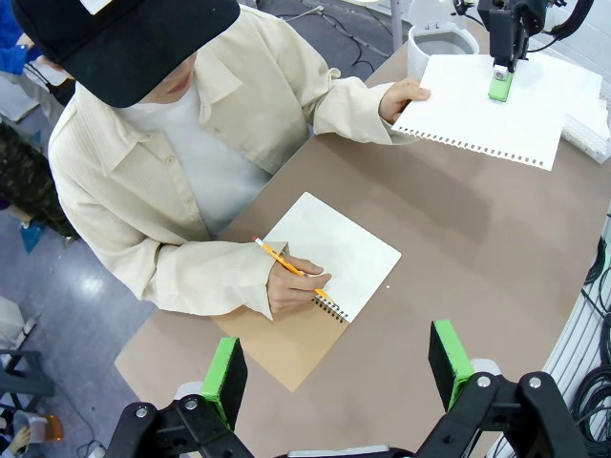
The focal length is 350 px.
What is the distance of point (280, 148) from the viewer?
2.114 ft

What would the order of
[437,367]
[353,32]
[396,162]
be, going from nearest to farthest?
[437,367] < [396,162] < [353,32]

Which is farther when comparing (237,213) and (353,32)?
(353,32)

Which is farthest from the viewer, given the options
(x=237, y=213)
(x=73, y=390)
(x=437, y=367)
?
(x=73, y=390)

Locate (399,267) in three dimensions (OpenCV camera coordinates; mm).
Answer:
(153, 55, 542)

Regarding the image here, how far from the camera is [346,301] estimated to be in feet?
1.76

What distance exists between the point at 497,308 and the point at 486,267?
0.07 m

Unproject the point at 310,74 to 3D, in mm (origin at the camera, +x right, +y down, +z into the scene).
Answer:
(11, -292, 590)

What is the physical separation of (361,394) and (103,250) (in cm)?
47.5

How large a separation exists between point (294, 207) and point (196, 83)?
274 mm

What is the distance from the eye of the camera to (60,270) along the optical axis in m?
1.69

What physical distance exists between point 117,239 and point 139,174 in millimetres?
124

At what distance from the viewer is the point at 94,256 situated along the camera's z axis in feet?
5.50

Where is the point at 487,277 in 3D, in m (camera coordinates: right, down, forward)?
(0.298, 0.071, 0.508)

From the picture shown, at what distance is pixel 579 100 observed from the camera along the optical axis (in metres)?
0.56

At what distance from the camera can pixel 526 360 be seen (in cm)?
44.3

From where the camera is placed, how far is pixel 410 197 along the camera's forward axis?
0.58 m

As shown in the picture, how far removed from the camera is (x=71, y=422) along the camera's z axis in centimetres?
134.2

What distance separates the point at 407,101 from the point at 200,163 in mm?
339

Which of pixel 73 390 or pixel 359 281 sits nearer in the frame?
pixel 359 281

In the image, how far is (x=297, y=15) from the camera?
225.6cm

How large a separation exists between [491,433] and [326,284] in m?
0.36

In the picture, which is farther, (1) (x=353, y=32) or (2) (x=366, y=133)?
(1) (x=353, y=32)
